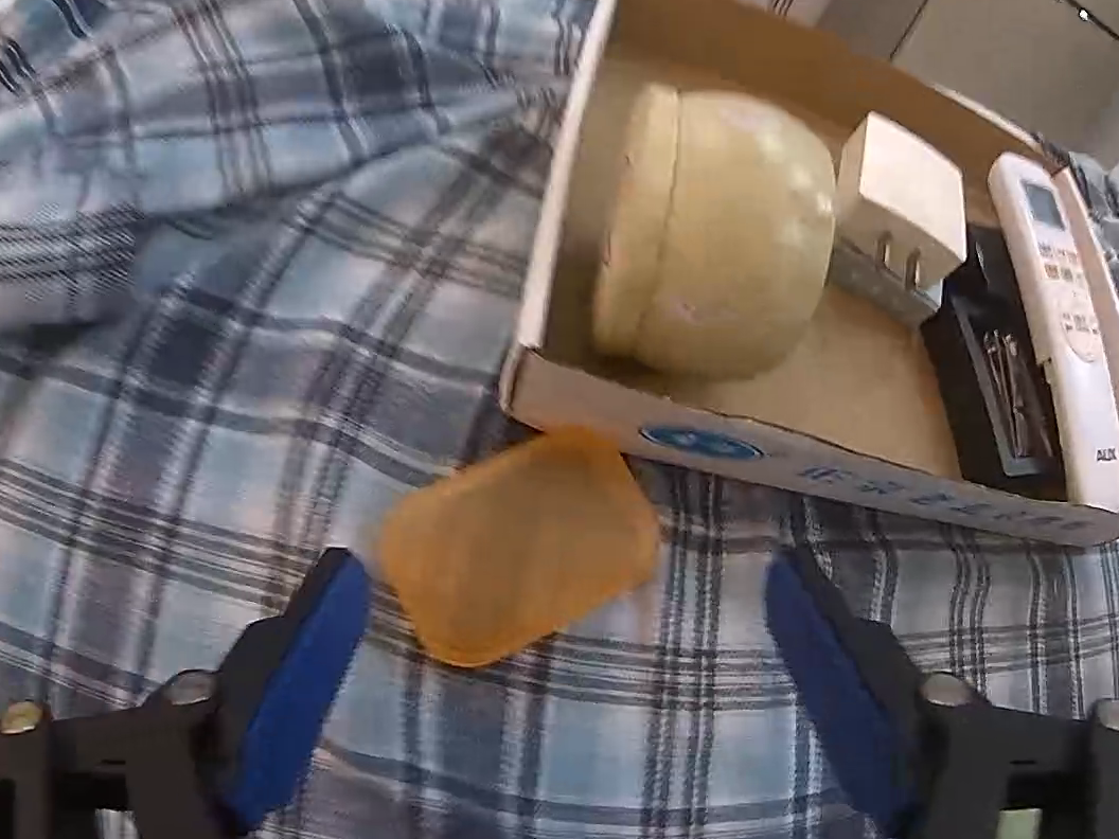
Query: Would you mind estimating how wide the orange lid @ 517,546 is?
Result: around 6.0 cm
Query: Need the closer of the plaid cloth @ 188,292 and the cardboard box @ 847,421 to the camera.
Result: the plaid cloth
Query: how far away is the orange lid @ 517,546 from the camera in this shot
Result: around 13.8 cm
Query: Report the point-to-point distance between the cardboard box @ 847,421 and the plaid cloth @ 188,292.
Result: around 19.9 cm
